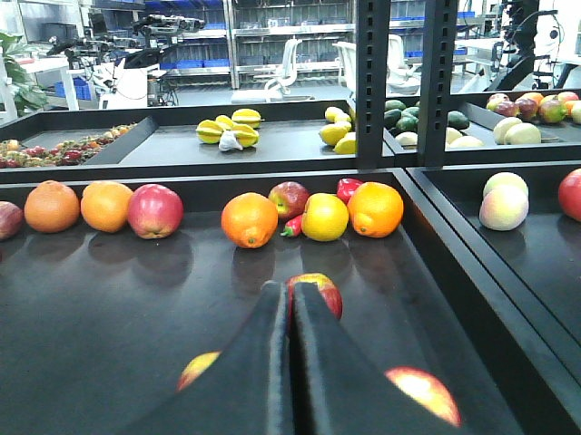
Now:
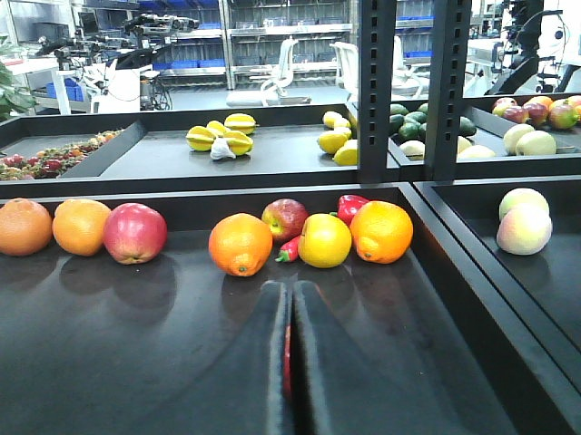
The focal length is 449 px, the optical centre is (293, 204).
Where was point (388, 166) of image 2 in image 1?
[384, 154]
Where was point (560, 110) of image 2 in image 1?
[549, 105]
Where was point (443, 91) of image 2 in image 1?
[432, 84]
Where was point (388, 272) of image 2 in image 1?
[381, 244]
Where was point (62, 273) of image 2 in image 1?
[90, 246]
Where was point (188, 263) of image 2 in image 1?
[202, 238]
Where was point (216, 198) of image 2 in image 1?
[226, 181]
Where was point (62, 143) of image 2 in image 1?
[79, 136]
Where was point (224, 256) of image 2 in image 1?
[235, 230]
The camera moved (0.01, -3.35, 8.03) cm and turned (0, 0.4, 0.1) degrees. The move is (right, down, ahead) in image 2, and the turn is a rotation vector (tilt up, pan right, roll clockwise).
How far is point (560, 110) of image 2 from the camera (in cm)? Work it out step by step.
In image 1: (549, 105)
Lens distortion: small
With the camera's turn undone = (549, 105) rotated by (0, -0.4, -0.1) degrees = (545, 105)
Parallax in x = 545 - 560 = -15 px
Pixels from centre = 545 - 293 = 252 px
Depth = (focal length × move right - pixels from centre × move ahead) / parallax = (449 × 0.01 - 252 × 8.03) / (-15) = (4.49 - 2023.56) / (-15) = -2019.07 / (-15) = 134.6 cm
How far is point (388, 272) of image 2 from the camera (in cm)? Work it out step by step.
In image 1: (381, 244)
Lens distortion: small
With the camera's turn undone = (381, 244) rotated by (0, -0.4, -0.1) degrees = (378, 244)
Parallax in y = 244 - 272 = -28 px
Pixels from centre = 244 - 204 = 40 px
Depth = (focal length × move down - pixels from centre × move ahead) / parallax = (449 × (-3.35) - 40 × 8.03) / (-28) = (-1504.15 - 321.2) / (-28) = -1825.35 / (-28) = 65.2 cm
